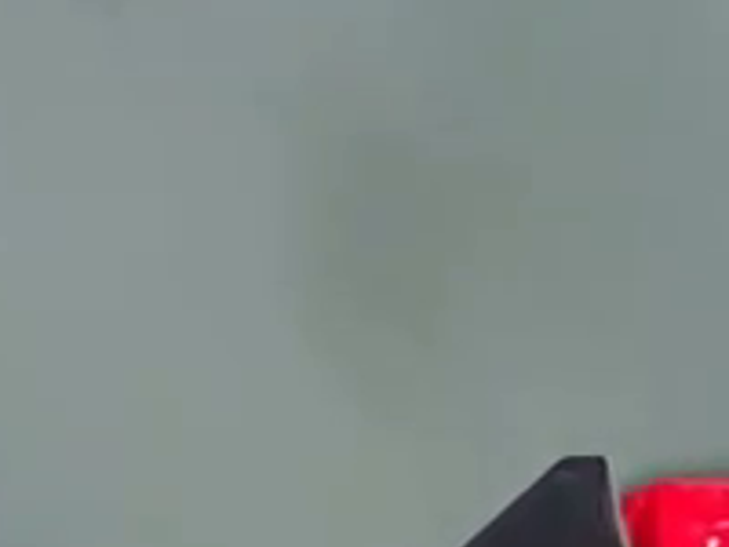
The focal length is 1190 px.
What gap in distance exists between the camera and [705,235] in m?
0.33

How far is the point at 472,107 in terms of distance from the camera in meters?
0.33

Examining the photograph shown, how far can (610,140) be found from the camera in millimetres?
328

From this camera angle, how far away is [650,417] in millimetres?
338

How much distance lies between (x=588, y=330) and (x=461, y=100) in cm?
7.3

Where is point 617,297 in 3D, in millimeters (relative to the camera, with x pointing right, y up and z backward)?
(73, -7, -333)

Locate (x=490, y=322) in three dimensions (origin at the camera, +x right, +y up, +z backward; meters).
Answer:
(0.036, -0.014, -0.334)

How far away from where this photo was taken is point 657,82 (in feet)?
1.07

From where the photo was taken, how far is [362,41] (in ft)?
1.06

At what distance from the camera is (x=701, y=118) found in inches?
12.90

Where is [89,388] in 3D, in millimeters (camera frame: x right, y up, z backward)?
(-69, -31, -334)

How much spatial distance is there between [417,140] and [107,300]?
0.09 metres

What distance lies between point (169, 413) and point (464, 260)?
8.9cm

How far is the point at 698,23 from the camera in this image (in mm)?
324

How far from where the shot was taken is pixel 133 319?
33.2 cm

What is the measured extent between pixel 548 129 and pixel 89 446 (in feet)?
0.49

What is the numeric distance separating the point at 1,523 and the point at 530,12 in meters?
0.20

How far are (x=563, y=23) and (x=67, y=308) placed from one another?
151 millimetres
